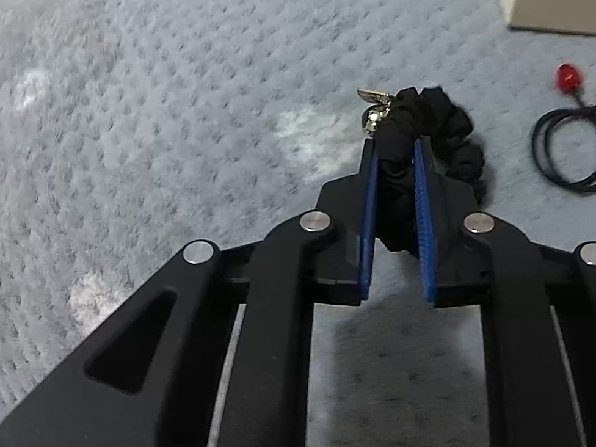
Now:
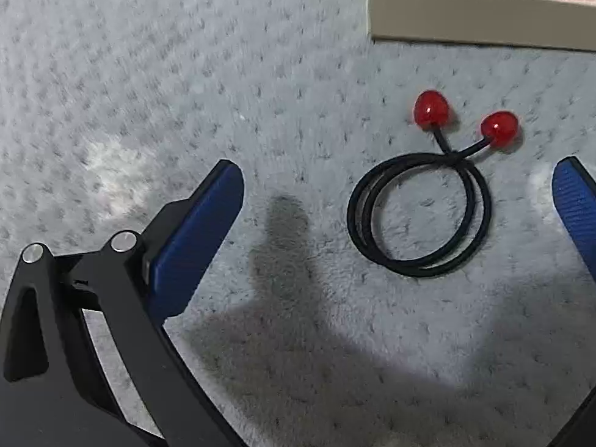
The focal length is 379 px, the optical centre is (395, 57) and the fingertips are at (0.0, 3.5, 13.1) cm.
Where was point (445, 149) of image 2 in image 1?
[582, 106]
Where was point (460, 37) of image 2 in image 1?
[575, 28]
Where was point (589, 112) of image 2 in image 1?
out of view
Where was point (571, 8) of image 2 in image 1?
out of view
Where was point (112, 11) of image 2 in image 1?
out of view
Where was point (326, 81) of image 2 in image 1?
[488, 58]
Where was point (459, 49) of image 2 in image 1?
[571, 37]
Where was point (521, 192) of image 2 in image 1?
out of view
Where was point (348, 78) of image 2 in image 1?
[503, 56]
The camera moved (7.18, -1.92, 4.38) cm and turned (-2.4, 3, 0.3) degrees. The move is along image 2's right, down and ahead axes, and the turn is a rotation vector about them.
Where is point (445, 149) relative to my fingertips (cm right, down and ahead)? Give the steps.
Match in image 1: (582, 106)
Lens distortion: too large to triangulate
Estimated depth ~ 14.6 cm
Right of the camera ~ 2.0 cm
Down from the camera ~ 3.7 cm
Offset = (right, down, depth) - fingertips = (2.0, 3.7, 14.6) - (0.0, 3.5, 13.1) = (2.0, 0.2, 1.5) cm
Would the fingertips close on that exact spot? maybe
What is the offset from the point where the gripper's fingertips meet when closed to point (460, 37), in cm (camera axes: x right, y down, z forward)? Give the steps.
Match in image 1: (575, 28)
Lens distortion: too large to triangulate
Estimated depth ~ 18.7 cm
Right of the camera = (x - centre x) * depth / focal length = (460 - 395) * 18.7 / 379 = 3.2 cm
Down from the camera = (y - centre y) * depth / focal length = (37 - 57) * 18.7 / 379 = -1.0 cm
Offset = (right, down, depth) - fingertips = (3.2, -1.0, 18.7) - (0.0, 3.5, 13.1) = (3.2, -4.5, 5.6) cm
Would the fingertips close on that exact spot? no
